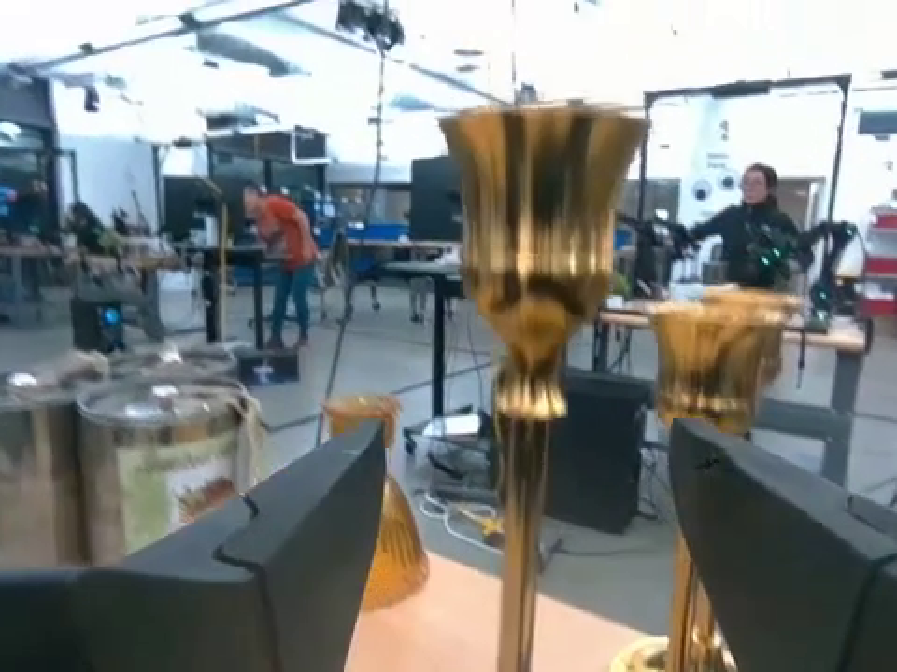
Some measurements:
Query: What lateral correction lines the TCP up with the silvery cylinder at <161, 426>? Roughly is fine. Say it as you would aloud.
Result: left one hundred fifty-two millimetres
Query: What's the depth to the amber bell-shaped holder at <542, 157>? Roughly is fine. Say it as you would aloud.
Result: eighty-six millimetres
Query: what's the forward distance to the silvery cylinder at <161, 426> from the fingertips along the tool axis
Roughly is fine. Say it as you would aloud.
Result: one hundred forty-four millimetres
